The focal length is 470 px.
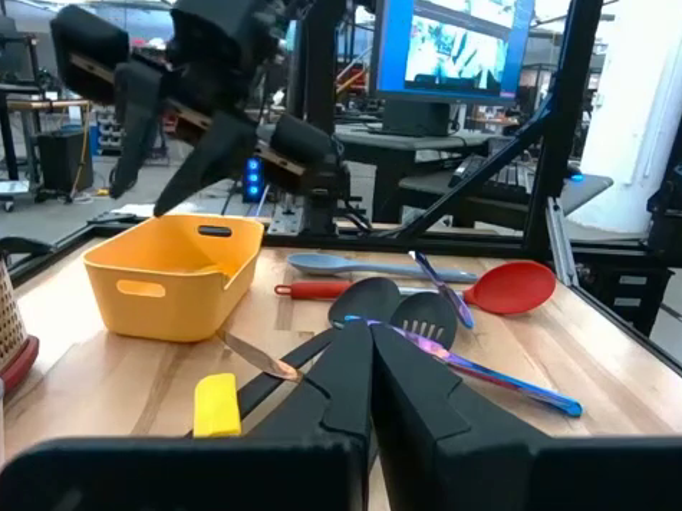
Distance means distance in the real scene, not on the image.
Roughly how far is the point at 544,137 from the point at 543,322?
1.078 ft

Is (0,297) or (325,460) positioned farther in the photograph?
(0,297)

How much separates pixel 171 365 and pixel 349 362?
340 millimetres

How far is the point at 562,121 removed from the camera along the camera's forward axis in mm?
696

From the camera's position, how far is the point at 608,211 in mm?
3488

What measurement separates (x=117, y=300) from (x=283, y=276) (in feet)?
0.721

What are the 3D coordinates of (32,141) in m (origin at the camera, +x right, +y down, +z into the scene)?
(-2.194, -0.811, 3.208)

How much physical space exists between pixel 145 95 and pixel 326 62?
0.412 m

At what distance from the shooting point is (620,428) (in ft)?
1.175

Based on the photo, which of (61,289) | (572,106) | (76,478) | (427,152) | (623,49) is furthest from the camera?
(623,49)

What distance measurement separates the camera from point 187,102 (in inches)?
11.17

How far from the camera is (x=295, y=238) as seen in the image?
711 mm

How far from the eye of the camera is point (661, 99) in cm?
315.0

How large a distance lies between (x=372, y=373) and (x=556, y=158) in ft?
2.384

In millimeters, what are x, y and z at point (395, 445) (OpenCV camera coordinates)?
(9, 33, 80)

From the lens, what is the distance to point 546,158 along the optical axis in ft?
2.359

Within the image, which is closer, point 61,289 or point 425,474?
point 425,474

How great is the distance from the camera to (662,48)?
10.071ft

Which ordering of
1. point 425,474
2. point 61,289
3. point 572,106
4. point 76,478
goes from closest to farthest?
point 76,478, point 425,474, point 61,289, point 572,106

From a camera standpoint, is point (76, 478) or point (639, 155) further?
point (639, 155)

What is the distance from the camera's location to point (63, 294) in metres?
0.473

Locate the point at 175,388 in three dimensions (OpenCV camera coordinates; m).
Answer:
(-0.128, 0.103, 0.354)

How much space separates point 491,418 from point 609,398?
1.314 feet
